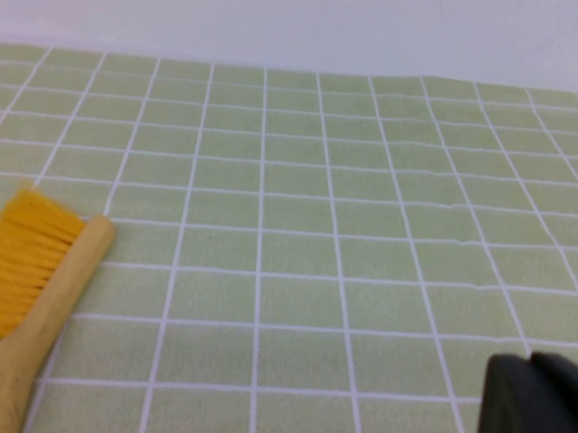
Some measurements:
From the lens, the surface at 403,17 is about 55.4 cm away.
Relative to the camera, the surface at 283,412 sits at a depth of 29.0 cm.
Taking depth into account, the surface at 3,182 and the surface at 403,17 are 36.0 cm apart.
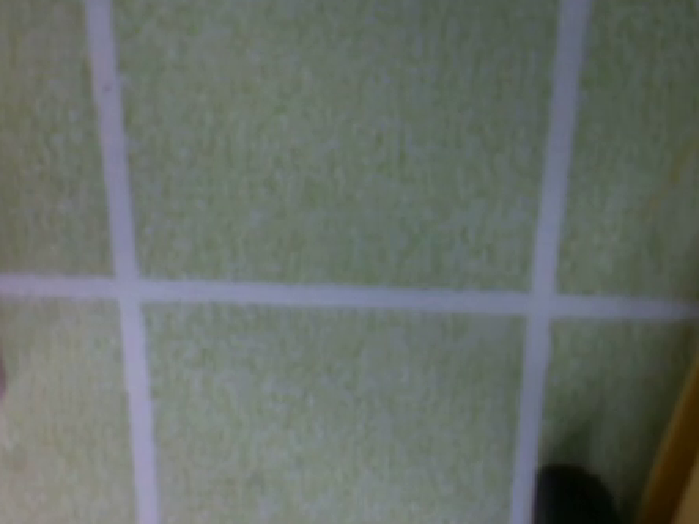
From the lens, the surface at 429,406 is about 11.6 cm away.
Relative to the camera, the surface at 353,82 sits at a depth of 10.1 cm.
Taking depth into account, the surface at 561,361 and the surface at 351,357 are 2.5 cm apart.
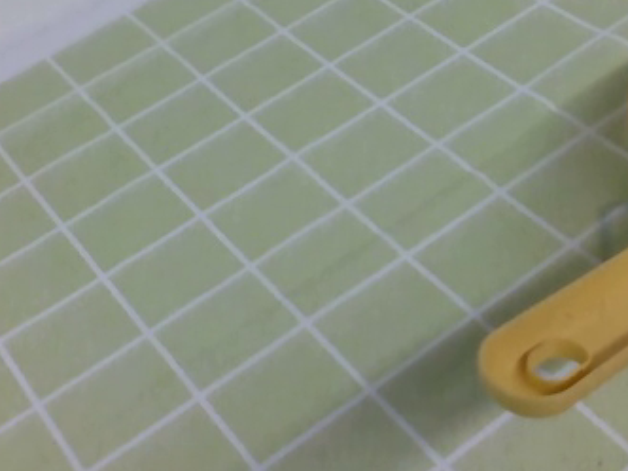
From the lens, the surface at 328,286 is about 51.7 cm away.
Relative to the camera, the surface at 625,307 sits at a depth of 36.8 cm.
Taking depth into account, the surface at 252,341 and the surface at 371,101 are 16.4 cm apart.
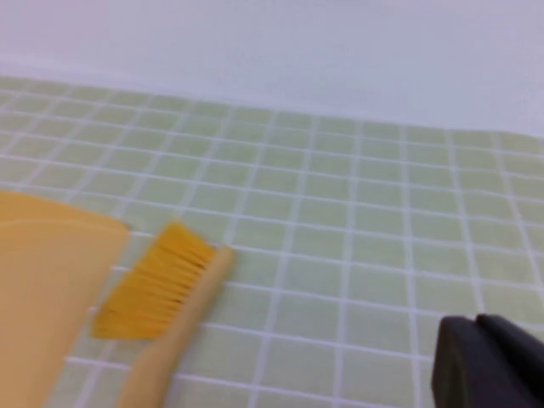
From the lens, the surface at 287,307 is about 36.7 cm away.
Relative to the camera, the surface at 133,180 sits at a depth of 47.0 cm.
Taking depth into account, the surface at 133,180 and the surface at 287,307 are 19.8 cm apart.
